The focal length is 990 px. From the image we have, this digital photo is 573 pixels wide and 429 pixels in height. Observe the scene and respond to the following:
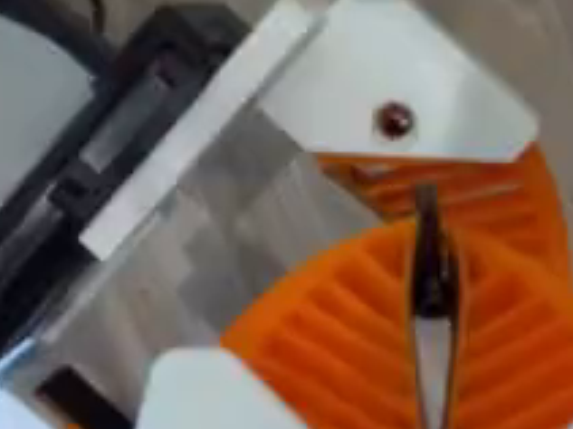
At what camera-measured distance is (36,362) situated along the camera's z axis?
0.266 metres

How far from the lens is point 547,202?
0.731 feet

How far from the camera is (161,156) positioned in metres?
0.214

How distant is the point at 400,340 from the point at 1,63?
0.102m

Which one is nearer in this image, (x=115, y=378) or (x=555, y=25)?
(x=555, y=25)

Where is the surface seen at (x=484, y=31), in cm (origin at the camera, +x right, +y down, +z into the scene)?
(7.7, -7.2, 38.2)

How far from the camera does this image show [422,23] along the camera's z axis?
214mm

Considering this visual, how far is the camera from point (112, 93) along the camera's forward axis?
0.222 m

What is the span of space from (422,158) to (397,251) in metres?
0.045

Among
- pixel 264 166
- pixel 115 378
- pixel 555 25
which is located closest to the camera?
pixel 555 25

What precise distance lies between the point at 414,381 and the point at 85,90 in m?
0.106

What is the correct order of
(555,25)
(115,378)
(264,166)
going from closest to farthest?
(555,25)
(264,166)
(115,378)

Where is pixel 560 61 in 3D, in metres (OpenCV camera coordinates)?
(0.106, -0.060, 0.376)

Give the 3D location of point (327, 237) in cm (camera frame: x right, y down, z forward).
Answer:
(1.8, 1.0, 41.8)

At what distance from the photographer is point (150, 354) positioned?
454 millimetres

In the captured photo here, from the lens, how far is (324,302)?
0.174 metres

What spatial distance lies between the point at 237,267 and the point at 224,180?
0.126ft

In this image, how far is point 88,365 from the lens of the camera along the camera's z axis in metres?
0.463

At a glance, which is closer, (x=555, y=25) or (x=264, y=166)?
(x=555, y=25)

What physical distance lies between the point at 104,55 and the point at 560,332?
5.21 inches

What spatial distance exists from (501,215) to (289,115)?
0.053 m

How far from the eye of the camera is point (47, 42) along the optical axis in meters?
0.223
